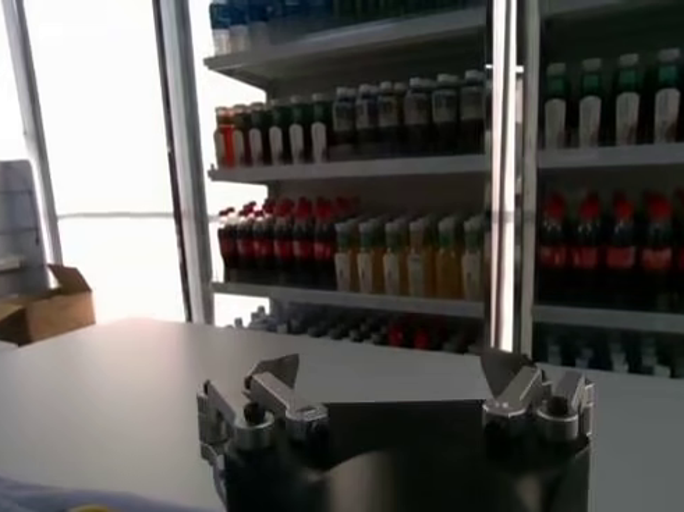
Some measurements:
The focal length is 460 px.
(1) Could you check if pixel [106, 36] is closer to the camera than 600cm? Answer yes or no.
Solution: Yes.
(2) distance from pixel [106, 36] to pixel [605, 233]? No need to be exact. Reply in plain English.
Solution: Roughly 263cm in a straight line.
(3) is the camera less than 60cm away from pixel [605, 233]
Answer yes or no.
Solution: No.
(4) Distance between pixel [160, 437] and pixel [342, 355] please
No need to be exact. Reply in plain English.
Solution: About 26cm apart.
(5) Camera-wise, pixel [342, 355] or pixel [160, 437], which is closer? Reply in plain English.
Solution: Pixel [160, 437] is nearer.
